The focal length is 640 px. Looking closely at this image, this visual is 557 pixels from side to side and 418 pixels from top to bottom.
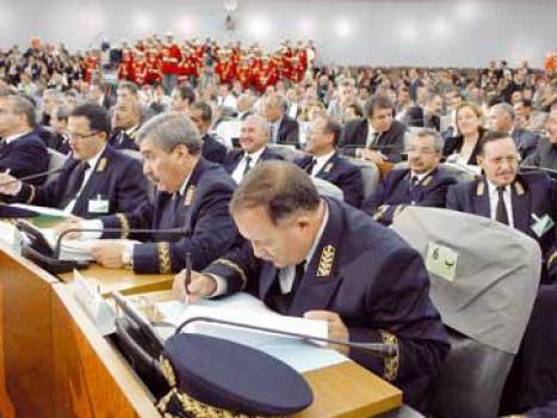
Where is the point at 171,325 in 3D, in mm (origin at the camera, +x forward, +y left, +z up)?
(1411, 237, -257)

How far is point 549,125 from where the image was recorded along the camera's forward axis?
4.12 metres

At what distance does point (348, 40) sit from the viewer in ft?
61.6

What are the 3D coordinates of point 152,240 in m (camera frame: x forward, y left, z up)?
(2.55, 0.50, -0.13)

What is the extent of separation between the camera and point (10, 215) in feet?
8.59

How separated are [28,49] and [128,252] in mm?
16465

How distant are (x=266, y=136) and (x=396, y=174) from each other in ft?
3.86

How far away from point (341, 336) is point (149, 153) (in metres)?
1.17

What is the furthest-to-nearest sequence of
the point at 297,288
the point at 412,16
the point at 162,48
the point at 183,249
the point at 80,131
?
the point at 412,16 > the point at 162,48 > the point at 80,131 > the point at 183,249 > the point at 297,288

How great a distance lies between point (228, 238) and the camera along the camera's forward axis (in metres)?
2.15

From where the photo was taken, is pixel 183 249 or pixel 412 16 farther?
pixel 412 16

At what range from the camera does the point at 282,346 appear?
50.7 inches

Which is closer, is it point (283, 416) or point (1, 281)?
point (283, 416)

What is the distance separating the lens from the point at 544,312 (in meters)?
2.15

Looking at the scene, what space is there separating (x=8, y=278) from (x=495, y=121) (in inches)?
175

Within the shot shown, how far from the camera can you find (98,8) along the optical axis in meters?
18.1

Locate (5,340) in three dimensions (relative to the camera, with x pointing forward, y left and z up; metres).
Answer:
(1.63, 0.70, -0.34)

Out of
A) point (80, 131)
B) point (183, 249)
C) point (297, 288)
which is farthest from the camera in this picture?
point (80, 131)

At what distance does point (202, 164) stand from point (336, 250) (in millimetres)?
983

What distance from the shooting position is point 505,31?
16463 millimetres

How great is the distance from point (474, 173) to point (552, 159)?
105 cm

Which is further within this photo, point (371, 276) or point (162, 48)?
point (162, 48)

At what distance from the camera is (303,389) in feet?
3.37
